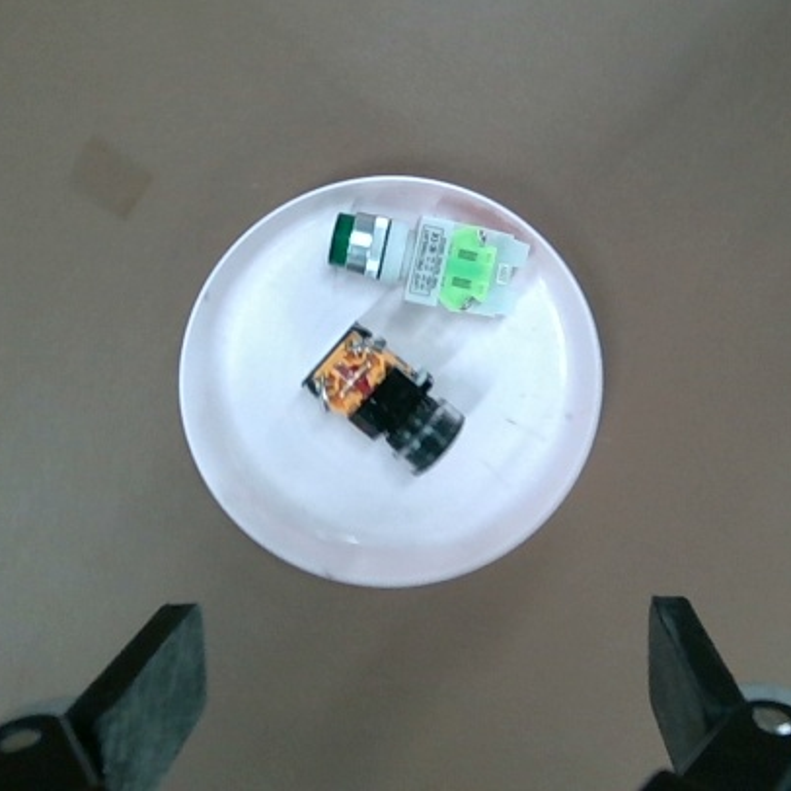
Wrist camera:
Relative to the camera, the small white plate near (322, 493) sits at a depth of 35.1 centimeters.
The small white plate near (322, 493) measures 18.6 centimeters across.
